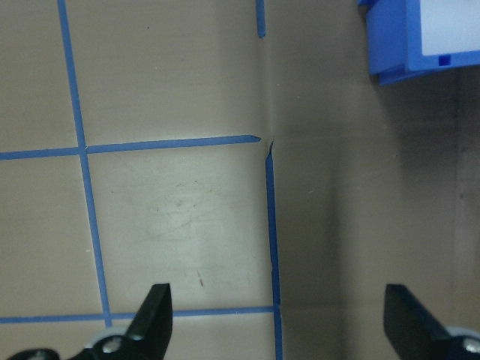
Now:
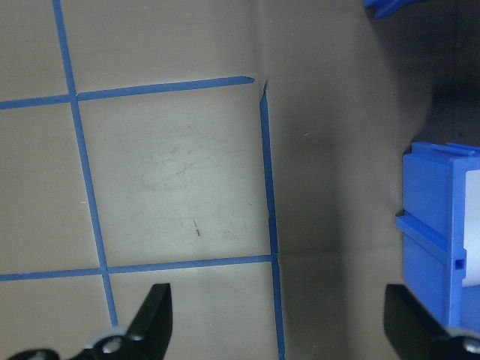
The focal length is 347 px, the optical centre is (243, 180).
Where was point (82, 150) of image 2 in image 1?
[90, 200]
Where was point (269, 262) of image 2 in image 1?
[271, 313]
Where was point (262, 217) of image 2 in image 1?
[264, 270]
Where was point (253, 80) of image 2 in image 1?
[259, 139]
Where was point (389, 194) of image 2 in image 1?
[390, 251]
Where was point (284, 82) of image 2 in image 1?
[290, 141]
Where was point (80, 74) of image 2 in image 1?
[90, 128]
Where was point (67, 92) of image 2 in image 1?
[76, 145]
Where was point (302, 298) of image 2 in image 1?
[302, 348]
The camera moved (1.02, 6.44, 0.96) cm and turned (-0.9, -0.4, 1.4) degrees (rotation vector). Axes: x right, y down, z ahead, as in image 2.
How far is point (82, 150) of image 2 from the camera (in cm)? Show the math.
Same point in image 1: (90, 200)
Lens distortion: small
Corrected for the turn = (90, 200) rotated by (0.9, 0.4, -1.4) degrees = (93, 198)
Disparity in y = 198 - 150 = 48 px
Pixels from centre = 198 - 180 = 18 px
Depth = (focal length · move down - pixels from centre · move ahead) / disparity = (347 · 6.44 - 18 · 0.96) / 48 = (2234.68 - 17.28) / 48 = 2217.4 / 48 = 46.2 cm
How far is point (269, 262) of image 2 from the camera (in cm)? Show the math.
Same point in image 1: (271, 313)
Lens distortion: small
Corrected for the turn = (271, 313) rotated by (0.9, 0.4, -1.4) degrees = (276, 306)
Disparity in y = 306 - 262 = 44 px
Pixels from centre = 306 - 180 = 126 px
Depth = (focal length · move down - pixels from centre · move ahead) / disparity = (347 · 6.44 - 126 · 0.96) / 44 = (2234.68 - 120.96) / 44 = 2113.72 / 44 = 48.0 cm
